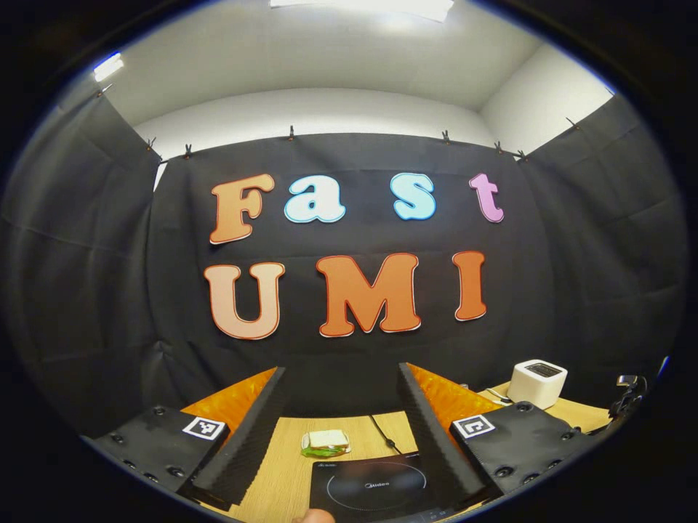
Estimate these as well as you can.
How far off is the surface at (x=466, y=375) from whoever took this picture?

Around 0.743 m.

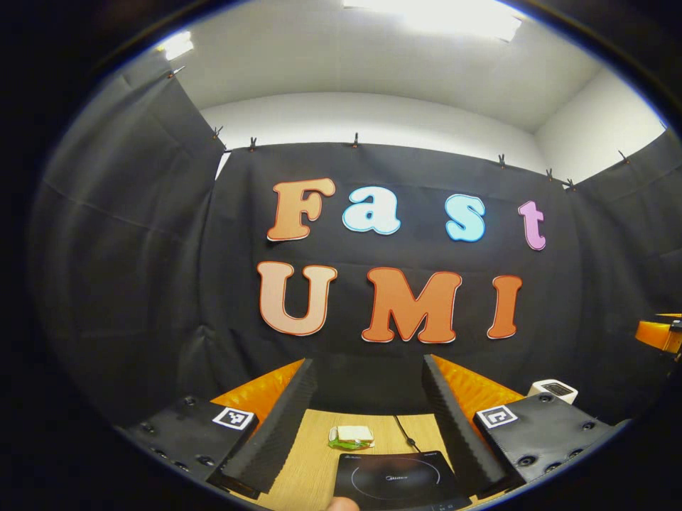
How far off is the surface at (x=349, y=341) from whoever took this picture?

Around 0.764 m.

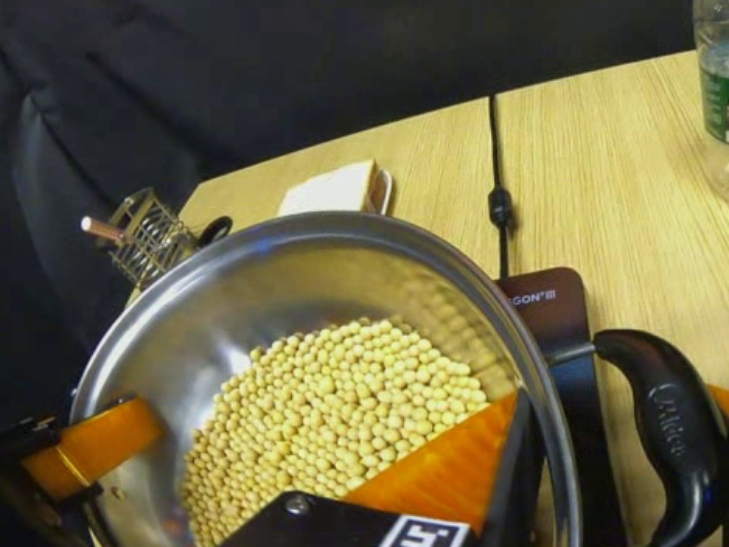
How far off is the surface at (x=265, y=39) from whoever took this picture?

Around 0.537 m.

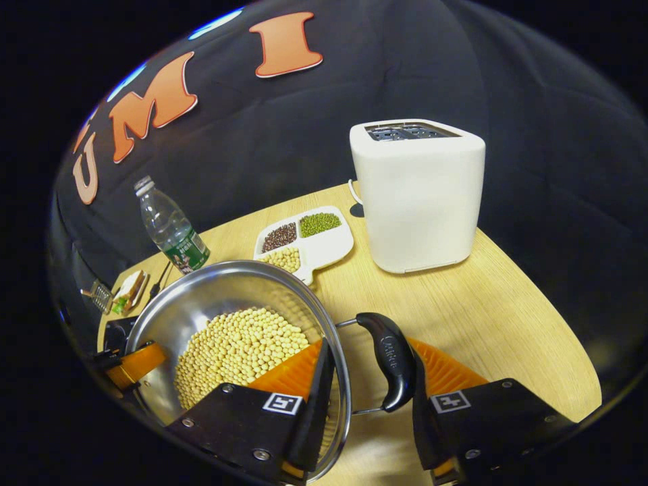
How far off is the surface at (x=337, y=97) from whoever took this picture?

Around 0.393 m.

